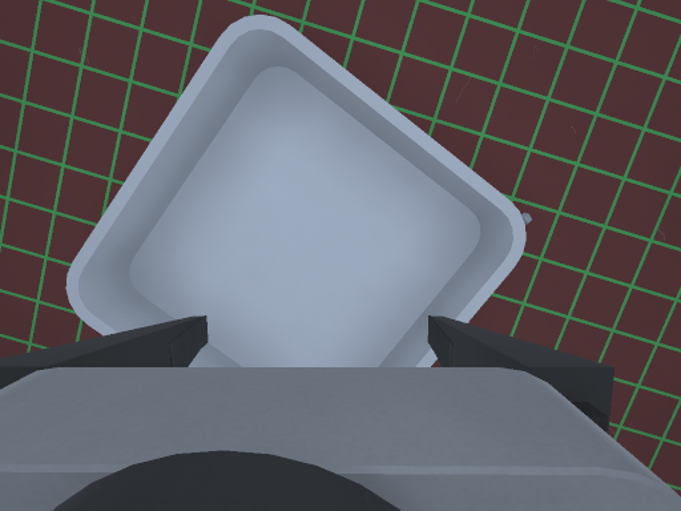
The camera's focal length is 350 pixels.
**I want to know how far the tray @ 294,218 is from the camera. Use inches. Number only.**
8.1

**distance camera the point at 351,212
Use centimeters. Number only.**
20.5

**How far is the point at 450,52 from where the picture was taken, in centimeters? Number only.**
19.6

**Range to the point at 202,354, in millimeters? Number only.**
204

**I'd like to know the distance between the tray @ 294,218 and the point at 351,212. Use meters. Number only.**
0.034

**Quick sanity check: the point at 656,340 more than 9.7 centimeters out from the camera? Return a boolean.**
True

